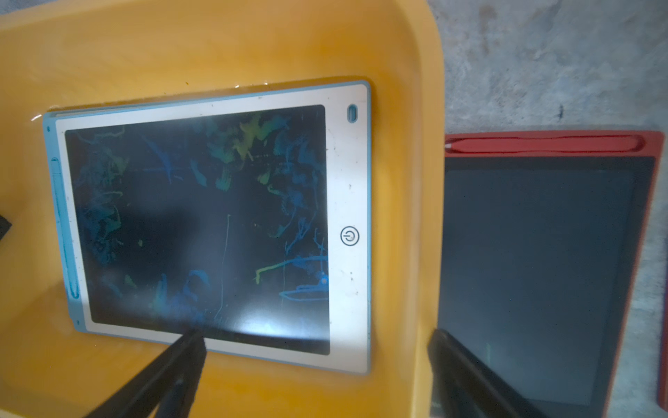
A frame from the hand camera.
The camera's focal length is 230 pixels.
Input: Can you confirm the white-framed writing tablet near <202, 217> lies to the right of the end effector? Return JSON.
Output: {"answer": false}
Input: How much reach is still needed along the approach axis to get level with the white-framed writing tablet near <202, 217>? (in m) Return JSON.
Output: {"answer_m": 0.081}
